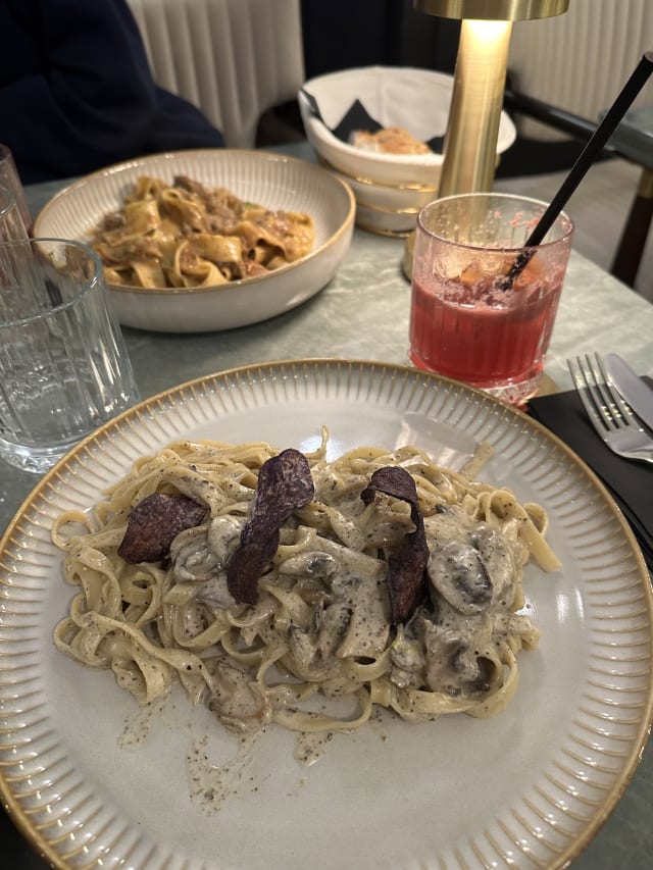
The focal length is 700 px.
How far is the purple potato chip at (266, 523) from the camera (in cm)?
33.2
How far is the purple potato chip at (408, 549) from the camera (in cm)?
32.1
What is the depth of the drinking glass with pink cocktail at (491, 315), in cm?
47.3
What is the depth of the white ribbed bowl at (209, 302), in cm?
66.0
